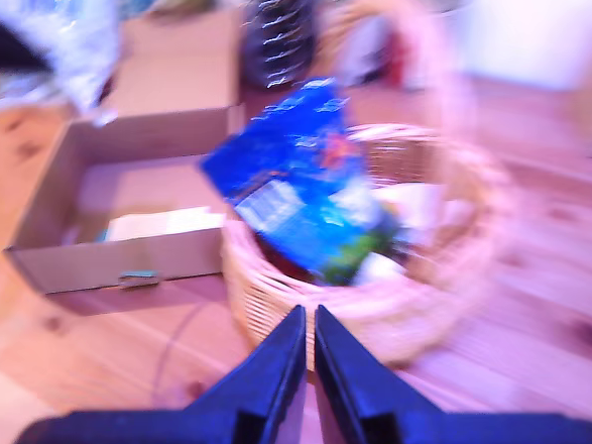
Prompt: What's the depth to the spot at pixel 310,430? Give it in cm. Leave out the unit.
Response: 34.7

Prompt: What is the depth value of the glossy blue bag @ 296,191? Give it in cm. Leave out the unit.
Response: 32.8

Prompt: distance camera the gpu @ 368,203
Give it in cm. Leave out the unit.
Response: not in this picture

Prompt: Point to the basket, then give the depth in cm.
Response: 447,281, 29.4 cm

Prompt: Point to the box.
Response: 65,181

